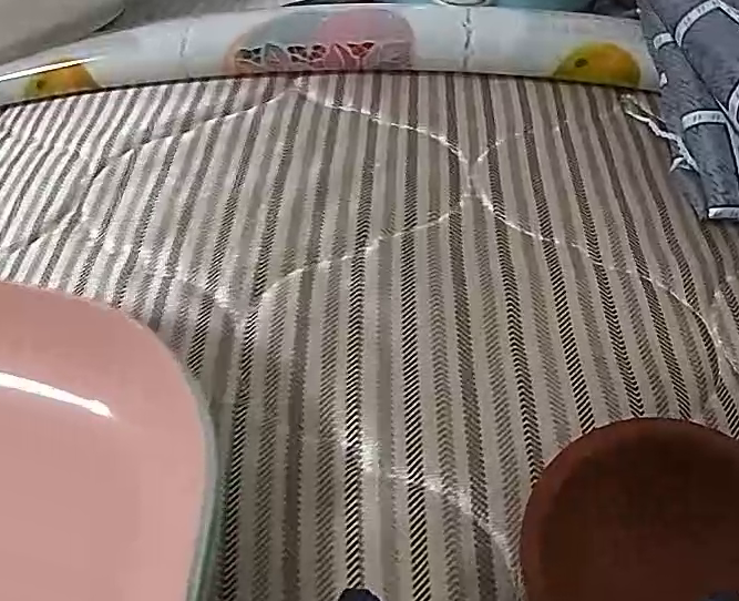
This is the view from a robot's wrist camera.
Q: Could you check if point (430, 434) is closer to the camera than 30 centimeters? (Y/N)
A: Y.
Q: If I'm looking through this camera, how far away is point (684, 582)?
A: 0.132 meters.
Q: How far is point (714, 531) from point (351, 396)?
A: 0.102 meters.
